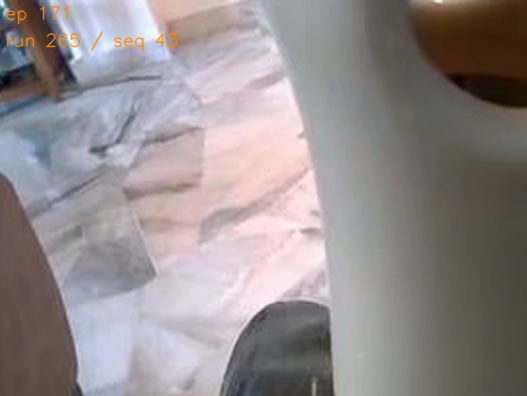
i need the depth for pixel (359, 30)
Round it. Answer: 6 cm.
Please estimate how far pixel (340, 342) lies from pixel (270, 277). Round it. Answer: 146 cm.
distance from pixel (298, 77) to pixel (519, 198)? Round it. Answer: 2 cm.
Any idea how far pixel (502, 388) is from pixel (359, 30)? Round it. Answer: 3 cm.
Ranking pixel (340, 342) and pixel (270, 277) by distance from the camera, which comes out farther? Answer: Pixel (270, 277).
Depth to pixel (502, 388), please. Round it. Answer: 6 cm.
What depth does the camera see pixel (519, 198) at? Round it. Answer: 6 cm.
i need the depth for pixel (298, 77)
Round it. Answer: 6 cm.
